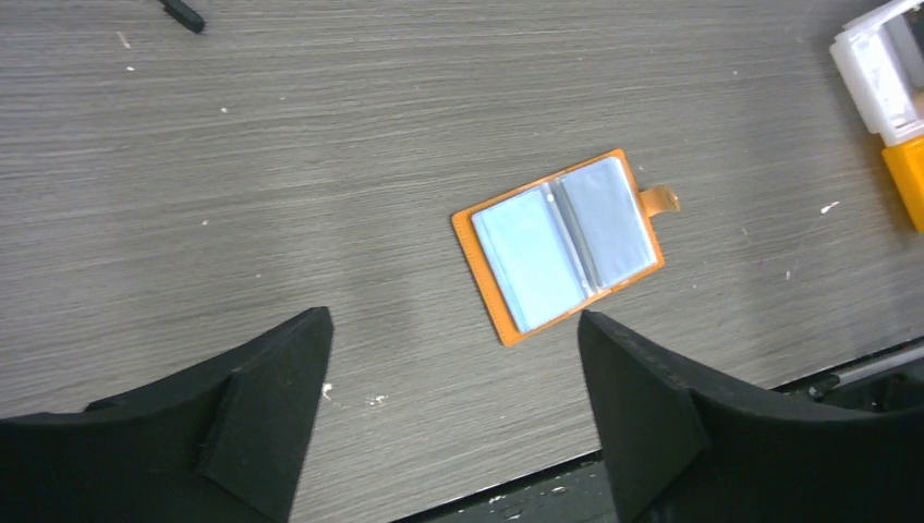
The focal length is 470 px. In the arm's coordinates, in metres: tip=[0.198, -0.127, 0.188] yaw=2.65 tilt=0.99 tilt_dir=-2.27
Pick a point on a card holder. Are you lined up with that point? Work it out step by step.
Card holder: at (556, 239)
Spot straight below the gripper: (376, 312)
Offset right in the image ≈ 0.131 m
Offset up in the image ≈ 0.056 m
Image right, in the arm's axes = (cos(yaw), sin(yaw)) = (cos(2.65), sin(2.65)) = (-0.882, 0.472)
Image up, in the arm's axes = (-sin(yaw), cos(yaw)) = (-0.472, -0.882)
Move = offset right × image right + offset up × image up = 0.131 × (-0.882, 0.472) + 0.056 × (-0.472, -0.882) = (-0.142, 0.012) m
Target = tip + move = (0.198, -0.127) + (-0.142, 0.012) = (0.056, -0.115) m
Distance to move = √((-0.142)² + 0.012²) = 0.143 m
Lined up (within 0.02 m)? 0.143 ≥ 0.02, so no
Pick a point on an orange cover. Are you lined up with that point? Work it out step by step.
Orange cover: at (659, 201)
Spot straight below the gripper: (376, 312)
Offset right in the image ≈ 0.223 m
Offset up in the image ≈ 0.090 m
Image right, in the arm's axes = (cos(yaw), sin(yaw)) = (cos(2.65), sin(2.65)) = (-0.882, 0.472)
Image up, in the arm's axes = (-sin(yaw), cos(yaw)) = (-0.472, -0.882)
Move = offset right × image right + offset up × image up = 0.223 × (-0.882, 0.472) + 0.090 × (-0.472, -0.882) = (-0.239, 0.026) m
Target = tip + move = (0.198, -0.127) + (-0.239, 0.026) = (-0.041, -0.101) m
Distance to move = √((-0.239)² + 0.026²) = 0.240 m
Lined up (within 0.02 m)? 0.240 ≥ 0.02, so no
